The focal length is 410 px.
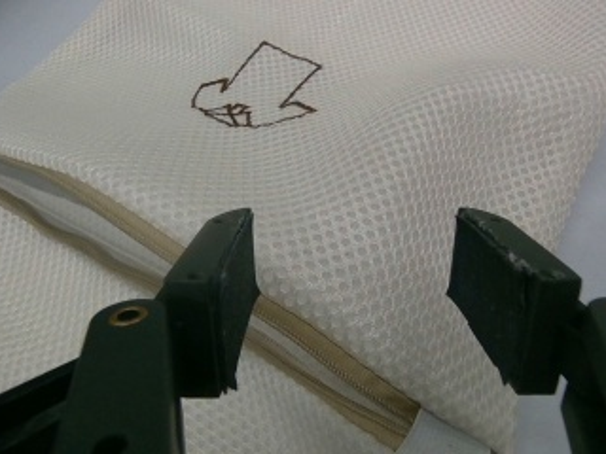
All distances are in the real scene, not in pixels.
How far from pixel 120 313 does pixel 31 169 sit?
0.13m

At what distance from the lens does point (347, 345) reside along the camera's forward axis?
11.6 cm

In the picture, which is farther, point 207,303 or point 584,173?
point 584,173

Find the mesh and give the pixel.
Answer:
[404, 122]

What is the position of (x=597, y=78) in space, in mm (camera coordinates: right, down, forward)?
(116, -59, 154)

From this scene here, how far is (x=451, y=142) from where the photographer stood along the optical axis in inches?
5.70

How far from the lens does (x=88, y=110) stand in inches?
8.24

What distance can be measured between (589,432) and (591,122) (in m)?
0.13

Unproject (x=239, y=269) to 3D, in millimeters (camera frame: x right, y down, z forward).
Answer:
(-13, 9, 88)

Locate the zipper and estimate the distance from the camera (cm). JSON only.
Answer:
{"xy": [328, 364], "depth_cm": 12.1}

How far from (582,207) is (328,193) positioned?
0.323ft

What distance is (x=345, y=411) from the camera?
0.422ft

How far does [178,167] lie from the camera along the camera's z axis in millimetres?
165

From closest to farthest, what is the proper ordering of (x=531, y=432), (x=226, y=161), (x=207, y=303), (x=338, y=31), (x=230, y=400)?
1. (x=207, y=303)
2. (x=531, y=432)
3. (x=230, y=400)
4. (x=226, y=161)
5. (x=338, y=31)

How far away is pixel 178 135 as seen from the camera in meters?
0.19

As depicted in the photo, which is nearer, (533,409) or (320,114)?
(533,409)

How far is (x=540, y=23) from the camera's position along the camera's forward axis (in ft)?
0.62

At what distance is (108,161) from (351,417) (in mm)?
128

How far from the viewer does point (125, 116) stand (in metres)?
0.20
